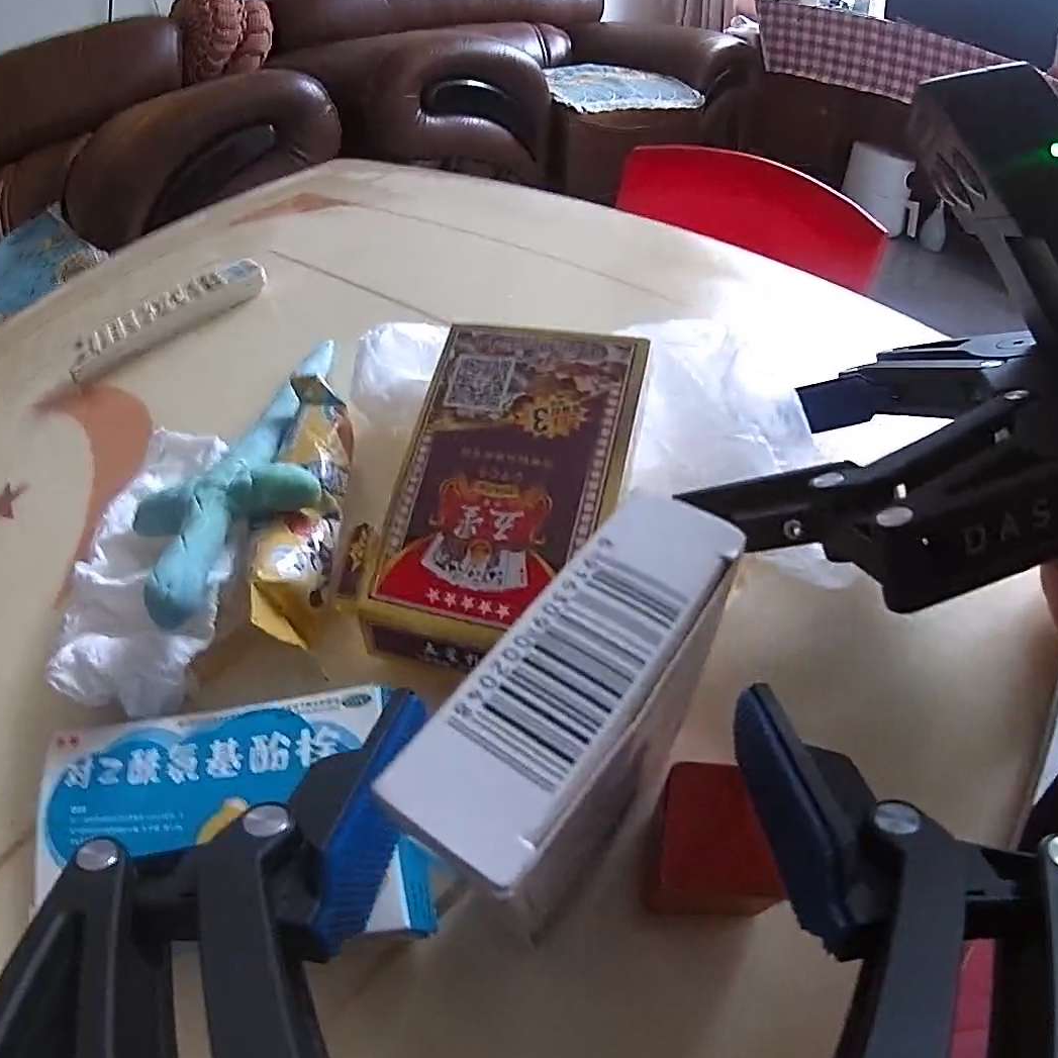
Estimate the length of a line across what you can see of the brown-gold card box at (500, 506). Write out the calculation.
True size ≈ 9.6 cm
Edge pixels: (445, 662), (563, 331)
Size in the image = √((563 - 445)² + (662 - 331)²) = 351 px
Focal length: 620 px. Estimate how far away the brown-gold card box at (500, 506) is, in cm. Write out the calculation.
Distance = focal length · true size / size in the image = 620 · 9.6 / 351 = 17.0 cm
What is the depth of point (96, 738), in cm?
12.6
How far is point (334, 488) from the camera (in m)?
0.19
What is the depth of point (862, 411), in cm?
20.1
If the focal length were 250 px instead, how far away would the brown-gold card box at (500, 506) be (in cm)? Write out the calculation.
Distance = focal length · true size / size in the image = 250 · 9.6 / 351 = 6.8 cm
